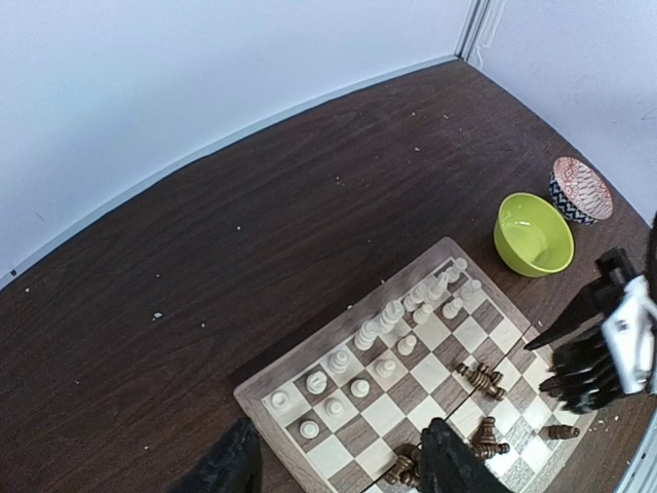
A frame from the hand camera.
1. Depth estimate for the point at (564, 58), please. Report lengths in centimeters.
51.7 cm
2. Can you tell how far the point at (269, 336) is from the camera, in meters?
0.341 m
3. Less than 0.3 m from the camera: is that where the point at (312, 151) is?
nope
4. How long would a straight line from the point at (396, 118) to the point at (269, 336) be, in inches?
15.2 in
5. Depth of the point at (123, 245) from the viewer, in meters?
0.373 m
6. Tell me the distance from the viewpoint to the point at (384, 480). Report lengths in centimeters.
26.0 cm
